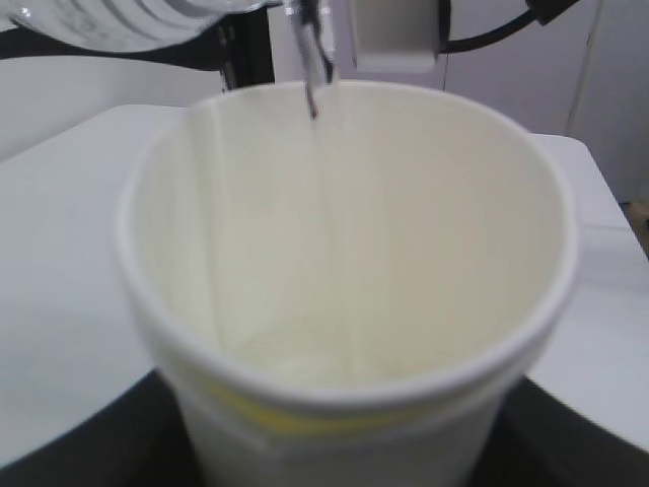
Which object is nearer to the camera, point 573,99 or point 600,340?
point 600,340

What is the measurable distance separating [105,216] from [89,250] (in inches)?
1.94

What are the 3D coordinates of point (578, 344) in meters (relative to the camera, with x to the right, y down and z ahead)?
(0.137, 0.063, 0.271)

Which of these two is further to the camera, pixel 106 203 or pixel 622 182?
pixel 622 182

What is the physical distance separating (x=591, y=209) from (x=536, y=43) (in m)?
0.941

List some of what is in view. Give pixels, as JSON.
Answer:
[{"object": "stream", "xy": [315, 101]}]

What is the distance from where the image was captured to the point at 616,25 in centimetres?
114.1

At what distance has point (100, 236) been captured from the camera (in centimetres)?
37.1

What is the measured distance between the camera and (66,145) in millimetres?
530

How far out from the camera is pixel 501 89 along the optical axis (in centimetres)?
126.2

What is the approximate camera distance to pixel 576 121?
4.165 ft

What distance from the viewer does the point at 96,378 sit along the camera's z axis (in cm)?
25.3

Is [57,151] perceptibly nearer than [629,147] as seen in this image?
Yes

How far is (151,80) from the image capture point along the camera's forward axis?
71.3 centimetres

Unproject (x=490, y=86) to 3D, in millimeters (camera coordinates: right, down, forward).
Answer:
(417, -353, 1264)

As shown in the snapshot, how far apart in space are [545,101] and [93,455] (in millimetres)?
1371

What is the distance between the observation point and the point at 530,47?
1.197m
